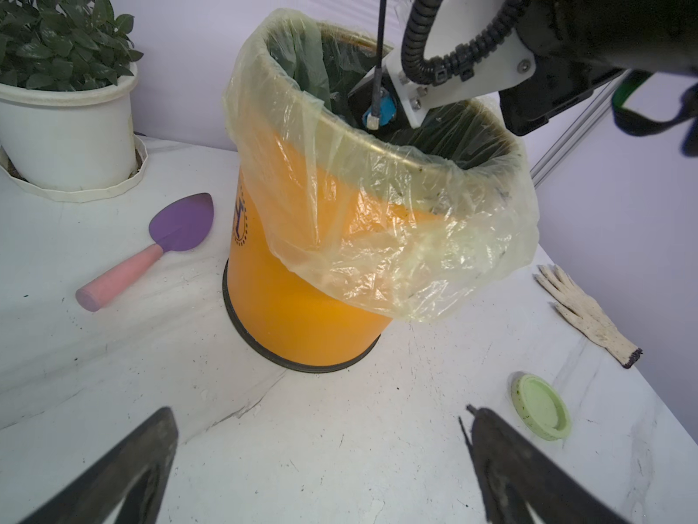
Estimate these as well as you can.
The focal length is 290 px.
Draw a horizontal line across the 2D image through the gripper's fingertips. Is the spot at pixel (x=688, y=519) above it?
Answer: no
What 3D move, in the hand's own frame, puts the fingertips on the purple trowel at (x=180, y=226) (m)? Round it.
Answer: left by 0.20 metres, down by 0.06 metres, forward by 0.32 metres
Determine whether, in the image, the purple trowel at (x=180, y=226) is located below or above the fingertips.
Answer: above
